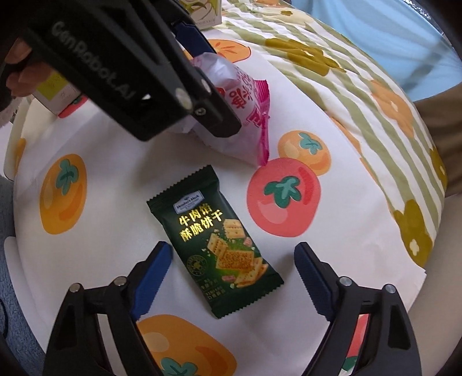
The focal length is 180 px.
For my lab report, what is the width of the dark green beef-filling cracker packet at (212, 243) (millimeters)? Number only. 46
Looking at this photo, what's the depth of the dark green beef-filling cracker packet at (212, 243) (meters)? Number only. 0.108
